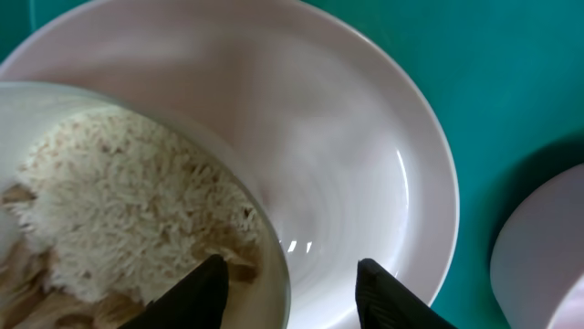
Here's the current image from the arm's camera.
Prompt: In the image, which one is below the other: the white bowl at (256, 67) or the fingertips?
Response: the fingertips

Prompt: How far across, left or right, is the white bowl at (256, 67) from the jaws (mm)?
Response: left by 12 millimeters

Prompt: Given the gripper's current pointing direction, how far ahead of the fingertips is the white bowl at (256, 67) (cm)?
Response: 4.1 centimeters

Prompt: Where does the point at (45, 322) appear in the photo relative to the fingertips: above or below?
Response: below

